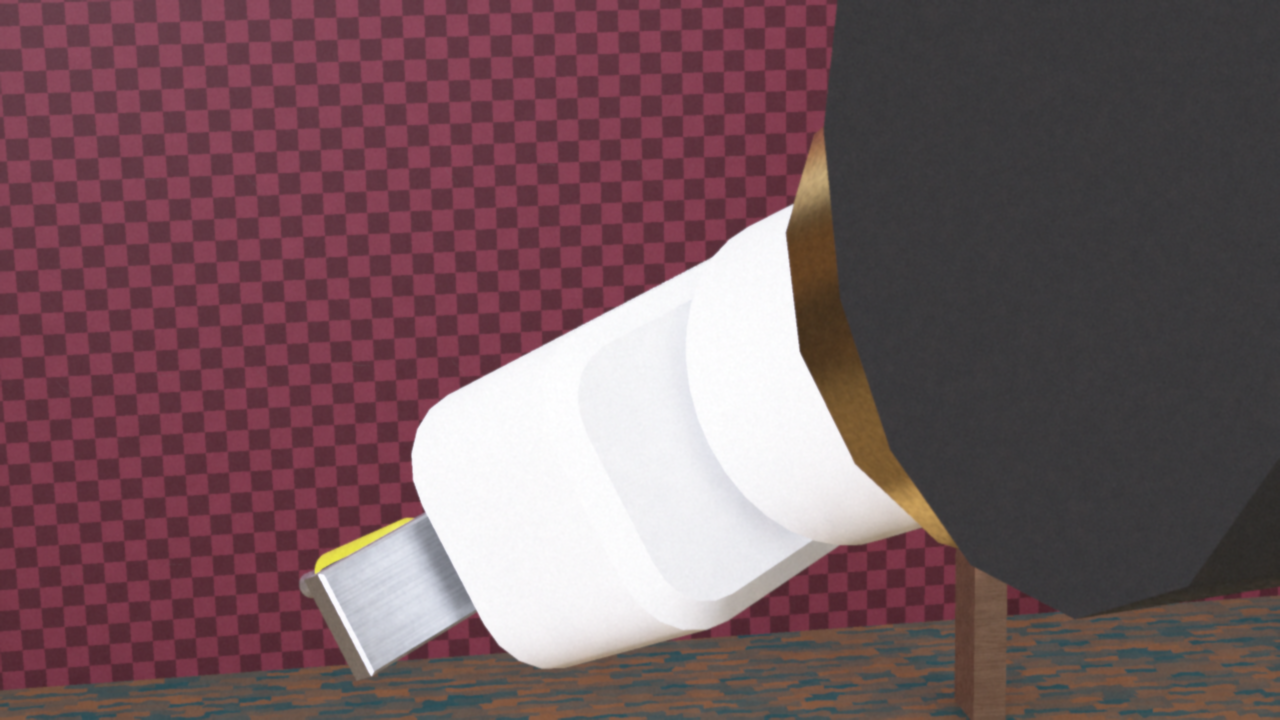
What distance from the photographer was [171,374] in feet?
12.25

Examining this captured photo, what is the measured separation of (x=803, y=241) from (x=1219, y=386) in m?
0.09

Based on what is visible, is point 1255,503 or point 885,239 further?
point 885,239

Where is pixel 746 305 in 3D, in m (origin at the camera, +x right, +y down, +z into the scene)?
(0.015, -0.008, 0.307)

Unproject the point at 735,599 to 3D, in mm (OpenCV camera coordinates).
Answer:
(14, 35, 316)

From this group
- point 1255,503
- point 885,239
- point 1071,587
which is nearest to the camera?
point 1255,503

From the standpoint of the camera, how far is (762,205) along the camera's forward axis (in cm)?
385.3

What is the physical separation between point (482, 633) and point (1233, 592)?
3.73 m

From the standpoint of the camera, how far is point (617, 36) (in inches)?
147.74

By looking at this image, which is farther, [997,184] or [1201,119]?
[997,184]

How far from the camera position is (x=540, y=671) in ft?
12.56

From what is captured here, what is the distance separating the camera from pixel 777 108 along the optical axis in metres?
3.82

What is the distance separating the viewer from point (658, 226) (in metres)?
3.83

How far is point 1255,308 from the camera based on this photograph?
195 millimetres

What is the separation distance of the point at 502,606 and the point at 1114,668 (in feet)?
11.78

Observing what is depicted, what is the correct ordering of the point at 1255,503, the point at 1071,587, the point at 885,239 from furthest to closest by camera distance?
the point at 885,239
the point at 1071,587
the point at 1255,503

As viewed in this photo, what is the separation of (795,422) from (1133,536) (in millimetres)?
89

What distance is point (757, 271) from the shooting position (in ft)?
1.01

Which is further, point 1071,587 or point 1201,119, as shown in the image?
point 1071,587

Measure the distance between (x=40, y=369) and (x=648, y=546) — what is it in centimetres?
353.7

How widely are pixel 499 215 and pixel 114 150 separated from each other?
2.164 ft

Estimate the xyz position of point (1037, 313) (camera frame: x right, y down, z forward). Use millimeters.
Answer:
(42, -5, 228)

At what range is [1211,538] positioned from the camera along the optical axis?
0.668 feet
